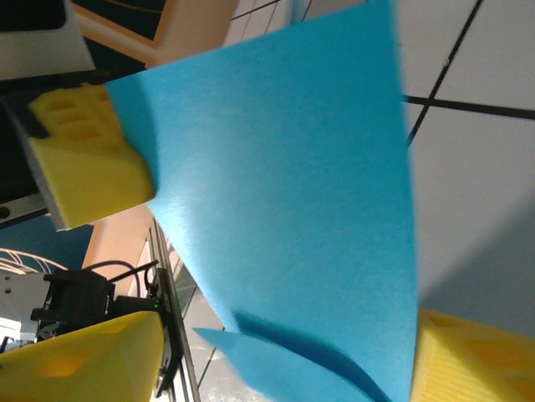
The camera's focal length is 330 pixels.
Distance from the fingertips to the cyan-blue paper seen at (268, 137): 55 mm.
